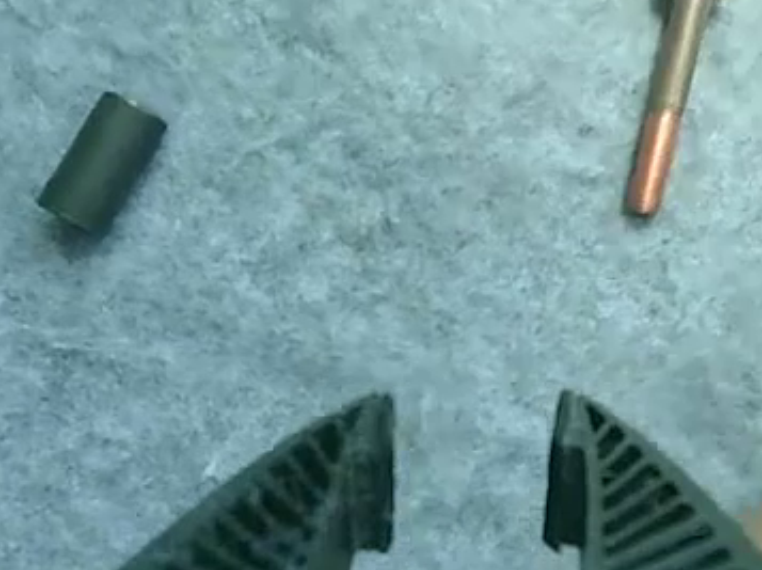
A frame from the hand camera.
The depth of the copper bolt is 25.4 cm.
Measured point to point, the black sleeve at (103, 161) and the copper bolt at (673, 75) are 14.7 cm apart.
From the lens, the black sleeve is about 23.8 cm away.
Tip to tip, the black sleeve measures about 3.3 cm.
